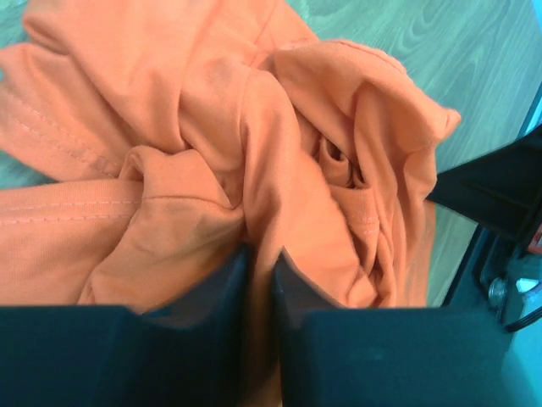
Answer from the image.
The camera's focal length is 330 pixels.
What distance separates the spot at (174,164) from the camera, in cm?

12.8 centimeters, roughly.

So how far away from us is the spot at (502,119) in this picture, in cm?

It's about 37.0 centimeters away.

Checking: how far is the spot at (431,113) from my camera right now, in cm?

It's about 14.9 centimeters away.

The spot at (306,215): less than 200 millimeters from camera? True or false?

true

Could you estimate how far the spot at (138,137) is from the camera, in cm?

13.3 centimeters, roughly.

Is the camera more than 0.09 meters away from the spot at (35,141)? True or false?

true

